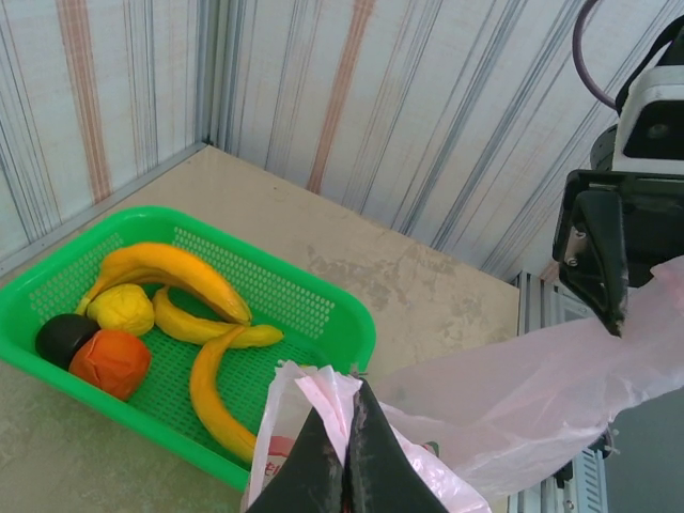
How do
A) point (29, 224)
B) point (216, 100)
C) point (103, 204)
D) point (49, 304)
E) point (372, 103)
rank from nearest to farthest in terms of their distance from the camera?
point (49, 304), point (29, 224), point (103, 204), point (372, 103), point (216, 100)

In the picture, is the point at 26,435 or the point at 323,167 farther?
the point at 323,167

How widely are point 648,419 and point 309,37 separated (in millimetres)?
857

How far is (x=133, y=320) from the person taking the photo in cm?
48.5

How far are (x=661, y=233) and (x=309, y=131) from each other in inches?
27.68

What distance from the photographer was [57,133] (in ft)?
1.888

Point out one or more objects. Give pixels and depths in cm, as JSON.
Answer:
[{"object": "basket", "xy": [353, 321], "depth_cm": 53.4}]

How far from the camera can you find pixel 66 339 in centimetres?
44.6

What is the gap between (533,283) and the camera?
2.729ft

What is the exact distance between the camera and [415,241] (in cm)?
83.6

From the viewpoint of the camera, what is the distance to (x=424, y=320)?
686 mm

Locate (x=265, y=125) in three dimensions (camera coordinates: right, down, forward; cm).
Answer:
(-15.2, -27.0, 87.8)

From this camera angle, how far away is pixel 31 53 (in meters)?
0.498

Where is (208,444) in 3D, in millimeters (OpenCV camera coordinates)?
(-142, 209, 456)

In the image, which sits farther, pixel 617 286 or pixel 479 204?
pixel 479 204

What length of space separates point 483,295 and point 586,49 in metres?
0.424

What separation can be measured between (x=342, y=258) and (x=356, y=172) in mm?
218

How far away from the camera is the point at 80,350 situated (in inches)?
17.09
